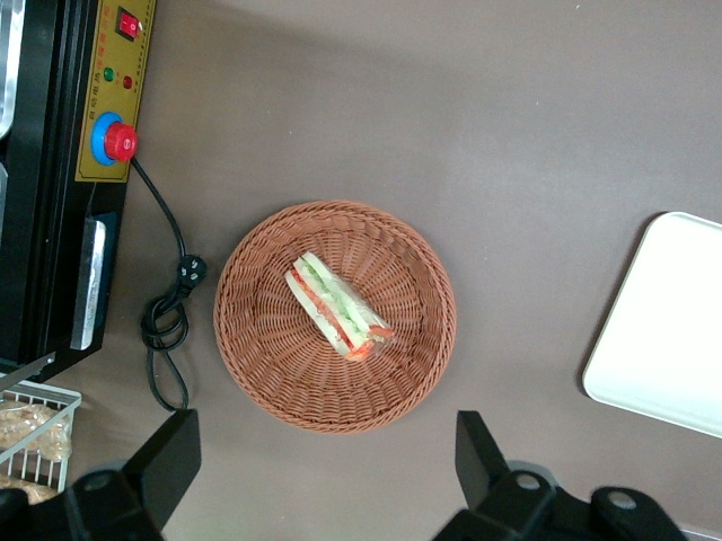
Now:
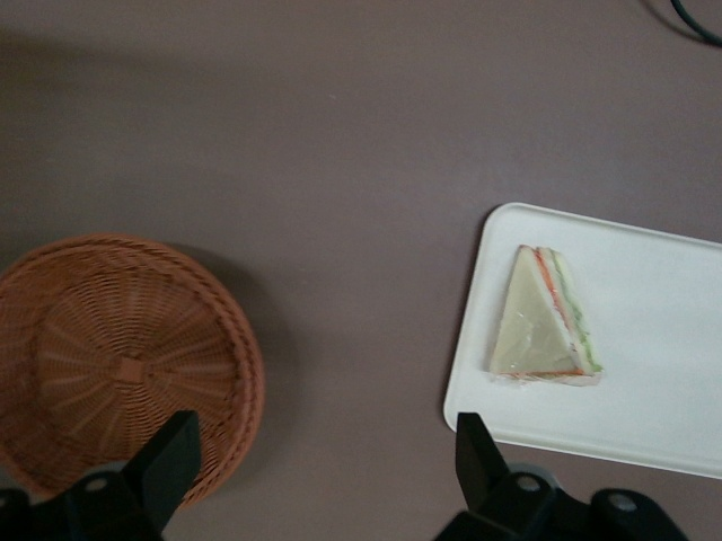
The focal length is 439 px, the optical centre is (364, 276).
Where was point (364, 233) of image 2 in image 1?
[543, 223]
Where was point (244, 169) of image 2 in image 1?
[452, 157]
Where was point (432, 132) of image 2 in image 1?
[617, 143]
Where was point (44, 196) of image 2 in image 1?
[282, 162]
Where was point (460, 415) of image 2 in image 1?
on the gripper
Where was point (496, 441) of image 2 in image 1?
[621, 408]
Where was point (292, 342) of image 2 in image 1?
[467, 306]
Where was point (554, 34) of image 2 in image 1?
out of view
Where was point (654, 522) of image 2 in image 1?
on the gripper
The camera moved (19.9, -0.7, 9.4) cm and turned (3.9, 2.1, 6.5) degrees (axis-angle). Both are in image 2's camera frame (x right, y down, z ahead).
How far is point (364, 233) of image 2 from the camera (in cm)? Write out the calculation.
In image 1: (543, 223)
Lens distortion: small
With the camera's turn undone = (543, 223) rotated by (-3.9, -2.1, -6.5) degrees = (518, 235)
Disparity in x = 518 - 364 = 154 px
Pixels from centre = 518 - 364 = 154 px
Depth = (focal length * move right - pixels from centre * move ahead) / disparity = (439 * 19.9 - 154 * 9.4) / 154 = (8736.1 - 1447.6) / 154 = 7288.5 / 154 = 47.3 cm
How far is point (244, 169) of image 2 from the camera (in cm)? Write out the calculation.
In image 1: (452, 157)
Lens distortion: small
With the camera's turn undone = (452, 157) rotated by (-3.9, -2.1, -6.5) degrees = (422, 181)
Disparity in x = 422 - 244 = 178 px
Pixels from centre = 422 - 364 = 58 px
Depth = (focal length * move right - pixels from centre * move ahead) / disparity = (439 * 19.9 - 58 * 9.4) / 178 = (8736.1 - 545.2) / 178 = 8190.9 / 178 = 46.0 cm
